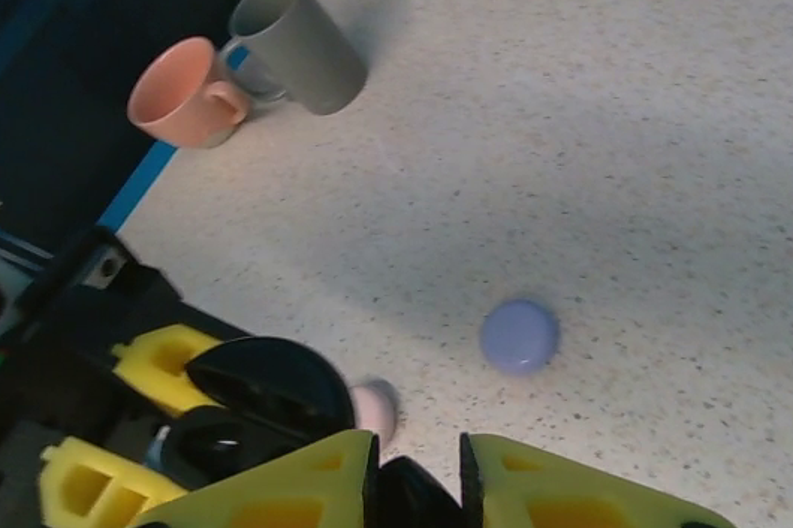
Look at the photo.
How far must I translate sideways so my jaws align with the lavender case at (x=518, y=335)? Measure in millimeters. No need to be exact. Count left as positive.
-63
What forward distance along the gripper's pointing direction separates the fingertips from the lavender case? Measure in millimeters. No need to be exact.
234
